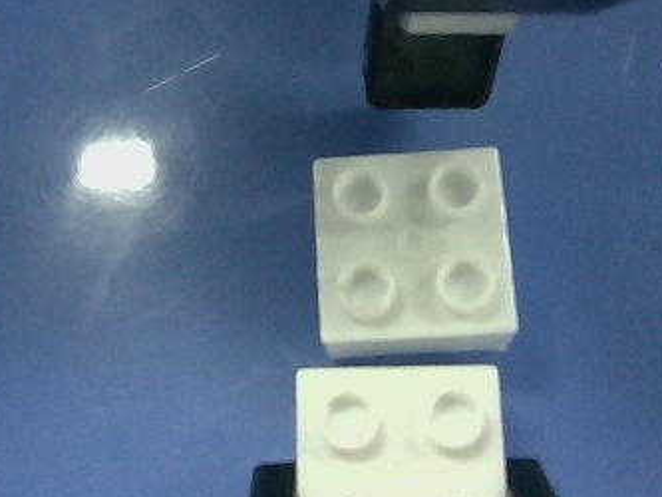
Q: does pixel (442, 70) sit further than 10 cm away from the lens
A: Yes.
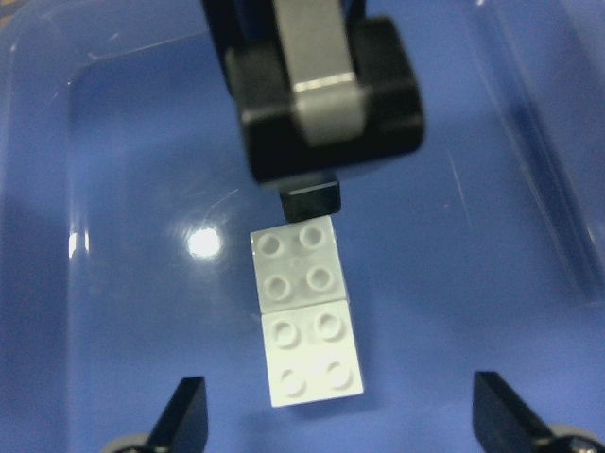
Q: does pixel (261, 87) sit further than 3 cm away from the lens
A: Yes.
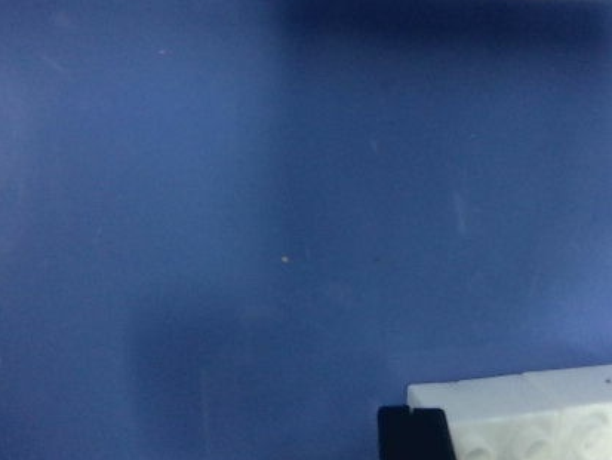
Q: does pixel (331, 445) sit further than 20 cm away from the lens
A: No.
